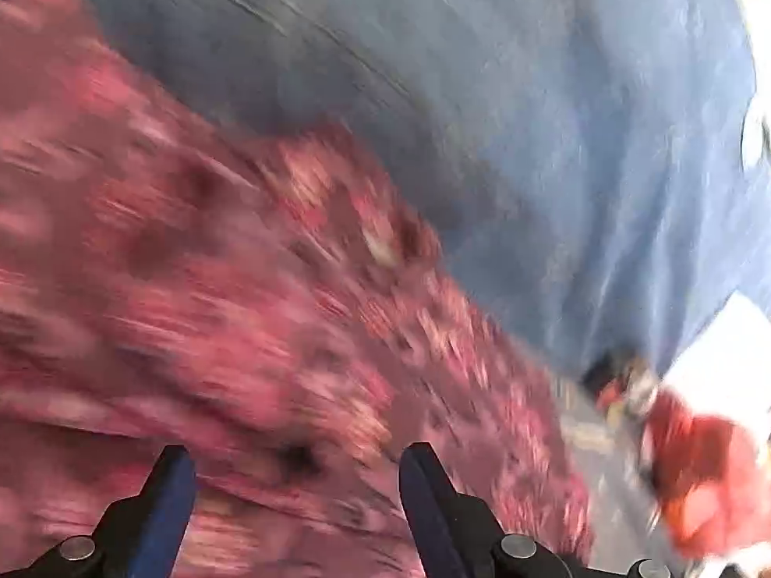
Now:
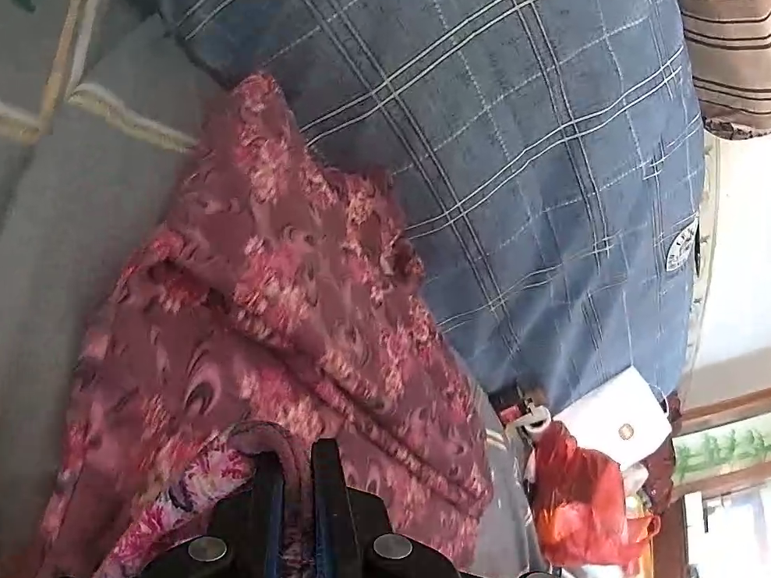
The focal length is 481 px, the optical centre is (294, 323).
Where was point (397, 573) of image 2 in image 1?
on the gripper
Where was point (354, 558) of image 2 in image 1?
on the gripper
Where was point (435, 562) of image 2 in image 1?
on the gripper
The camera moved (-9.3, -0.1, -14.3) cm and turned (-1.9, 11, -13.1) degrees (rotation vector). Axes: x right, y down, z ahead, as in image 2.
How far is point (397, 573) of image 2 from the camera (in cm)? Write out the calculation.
Match in image 1: it moves with the camera, so can't triangulate
Depth ≈ 7.0 cm
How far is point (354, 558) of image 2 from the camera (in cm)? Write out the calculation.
Match in image 1: it moves with the camera, so can't triangulate
Depth ≈ 7.7 cm
